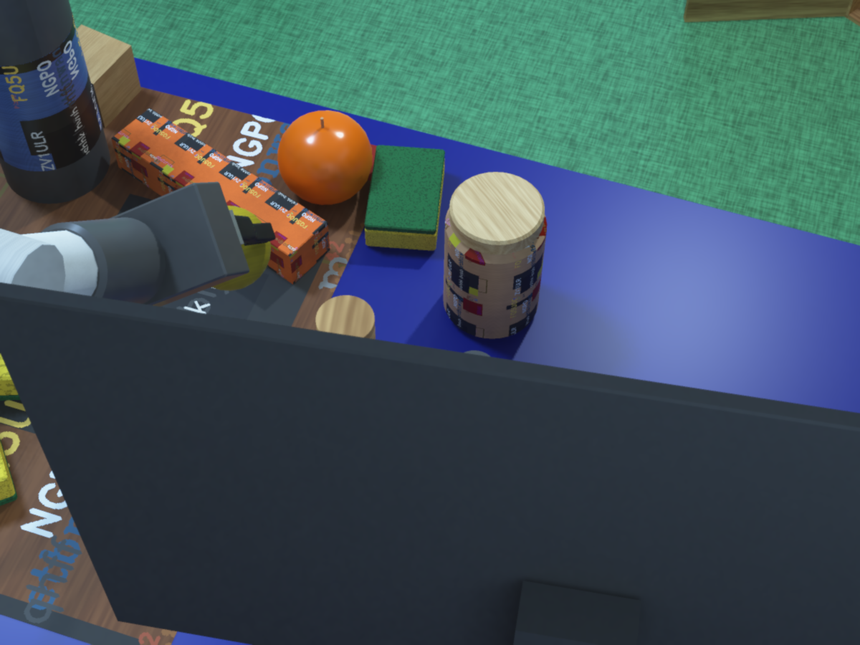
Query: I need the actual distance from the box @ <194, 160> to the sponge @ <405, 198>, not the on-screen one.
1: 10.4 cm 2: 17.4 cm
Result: 2
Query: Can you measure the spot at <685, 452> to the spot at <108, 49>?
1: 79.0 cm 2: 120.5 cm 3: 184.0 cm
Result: 1
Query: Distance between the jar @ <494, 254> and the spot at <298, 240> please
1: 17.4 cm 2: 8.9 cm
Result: 1
